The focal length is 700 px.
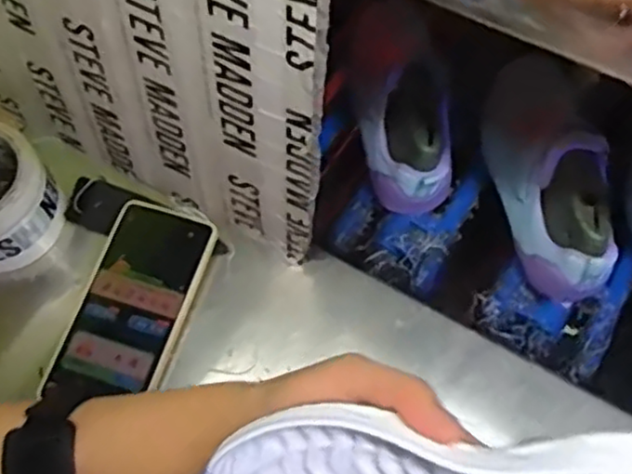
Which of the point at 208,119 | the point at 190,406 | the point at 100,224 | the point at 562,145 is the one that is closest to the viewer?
the point at 190,406

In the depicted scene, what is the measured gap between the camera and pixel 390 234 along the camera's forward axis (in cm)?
58.1

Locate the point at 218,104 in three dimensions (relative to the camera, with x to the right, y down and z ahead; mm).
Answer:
(-61, -83, 434)

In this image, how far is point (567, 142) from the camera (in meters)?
0.510

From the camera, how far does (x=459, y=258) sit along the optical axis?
35.51 inches

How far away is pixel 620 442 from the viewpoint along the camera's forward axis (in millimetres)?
270

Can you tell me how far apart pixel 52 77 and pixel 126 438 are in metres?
0.310

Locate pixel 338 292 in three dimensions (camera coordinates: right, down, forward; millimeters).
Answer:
(18, 43, 541)

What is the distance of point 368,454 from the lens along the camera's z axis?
0.313 metres

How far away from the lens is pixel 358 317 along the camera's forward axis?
0.535 m

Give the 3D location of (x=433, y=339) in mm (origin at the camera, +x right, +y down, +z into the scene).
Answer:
(87, 76, 517)

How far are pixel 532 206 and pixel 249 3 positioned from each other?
0.936ft

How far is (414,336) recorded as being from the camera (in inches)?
20.56

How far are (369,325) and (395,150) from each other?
0.465 ft

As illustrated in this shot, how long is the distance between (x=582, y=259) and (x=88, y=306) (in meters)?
0.360

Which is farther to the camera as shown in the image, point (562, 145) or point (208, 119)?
point (562, 145)

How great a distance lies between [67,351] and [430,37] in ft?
1.351

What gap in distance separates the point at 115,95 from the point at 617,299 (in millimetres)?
421

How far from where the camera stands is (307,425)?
0.312 metres

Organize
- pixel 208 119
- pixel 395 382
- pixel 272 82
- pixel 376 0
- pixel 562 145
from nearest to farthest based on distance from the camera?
pixel 395 382 < pixel 272 82 < pixel 208 119 < pixel 562 145 < pixel 376 0

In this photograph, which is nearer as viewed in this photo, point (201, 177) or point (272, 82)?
point (272, 82)

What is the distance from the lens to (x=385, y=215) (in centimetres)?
60.3

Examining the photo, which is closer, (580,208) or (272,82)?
(272,82)
